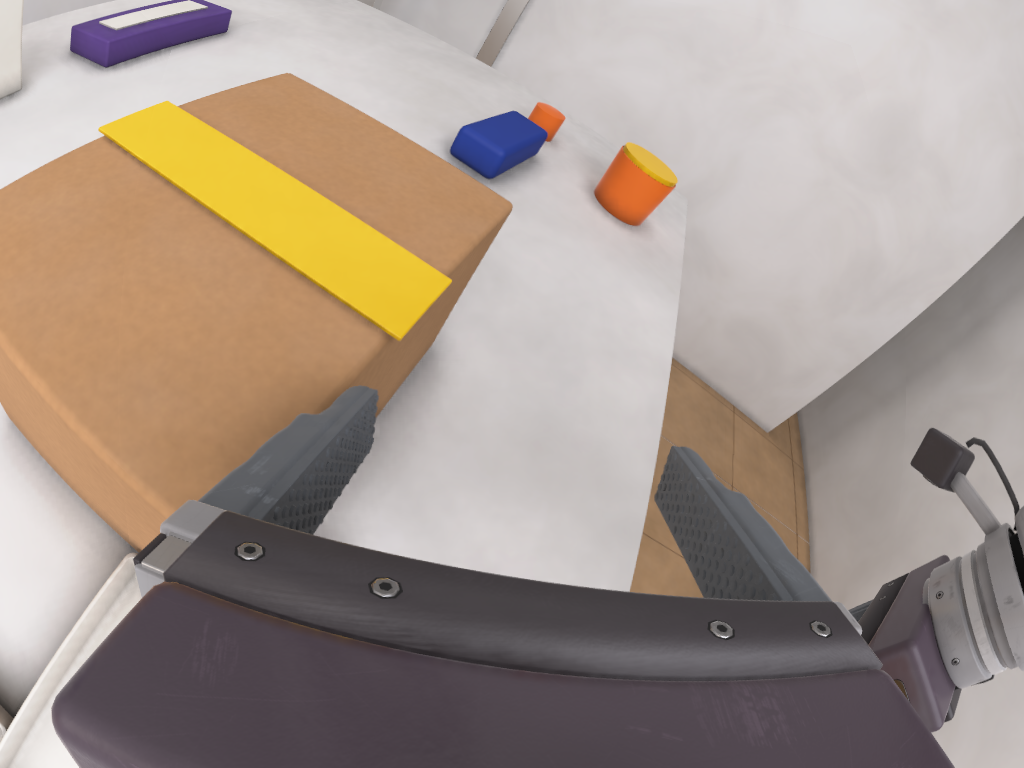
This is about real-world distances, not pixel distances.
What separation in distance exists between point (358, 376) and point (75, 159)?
0.225 meters

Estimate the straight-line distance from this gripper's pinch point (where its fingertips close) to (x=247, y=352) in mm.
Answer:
121

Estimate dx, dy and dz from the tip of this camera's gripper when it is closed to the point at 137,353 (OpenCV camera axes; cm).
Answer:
(-15.6, -3.6, -2.0)

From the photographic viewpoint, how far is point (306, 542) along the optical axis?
6.9 centimetres

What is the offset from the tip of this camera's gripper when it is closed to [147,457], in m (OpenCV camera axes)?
(-0.135, 0.003, -0.038)

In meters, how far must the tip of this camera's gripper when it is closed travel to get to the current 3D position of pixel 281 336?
0.116

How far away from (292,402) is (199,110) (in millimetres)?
246

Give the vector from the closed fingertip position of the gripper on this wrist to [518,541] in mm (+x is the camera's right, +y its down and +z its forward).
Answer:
(2, 110, 228)

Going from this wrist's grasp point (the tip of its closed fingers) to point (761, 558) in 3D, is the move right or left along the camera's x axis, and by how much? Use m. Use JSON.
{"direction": "right", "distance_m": 0.059}

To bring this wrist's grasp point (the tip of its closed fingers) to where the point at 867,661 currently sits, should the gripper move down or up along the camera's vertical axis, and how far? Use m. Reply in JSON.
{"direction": "down", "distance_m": 0.021}

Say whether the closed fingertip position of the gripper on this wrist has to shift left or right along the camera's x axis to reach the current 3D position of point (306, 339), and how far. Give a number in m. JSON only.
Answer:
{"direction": "left", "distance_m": 0.095}

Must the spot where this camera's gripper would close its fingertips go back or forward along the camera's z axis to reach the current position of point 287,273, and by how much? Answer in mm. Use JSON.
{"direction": "forward", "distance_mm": 42}

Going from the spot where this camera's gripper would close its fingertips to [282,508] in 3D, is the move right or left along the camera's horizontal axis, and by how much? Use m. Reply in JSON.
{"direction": "left", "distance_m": 0.054}

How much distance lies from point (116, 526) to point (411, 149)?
0.335 metres

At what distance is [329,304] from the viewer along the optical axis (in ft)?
0.748

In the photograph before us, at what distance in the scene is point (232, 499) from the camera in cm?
9.0

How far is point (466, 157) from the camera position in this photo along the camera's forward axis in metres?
0.736

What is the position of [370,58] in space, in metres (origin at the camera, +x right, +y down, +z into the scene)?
(-0.298, -0.685, 0.874)

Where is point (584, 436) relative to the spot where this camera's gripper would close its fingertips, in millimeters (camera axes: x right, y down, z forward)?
(73, 32, 339)

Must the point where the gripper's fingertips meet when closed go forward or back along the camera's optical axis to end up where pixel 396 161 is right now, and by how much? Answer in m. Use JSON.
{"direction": "forward", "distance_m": 0.146}
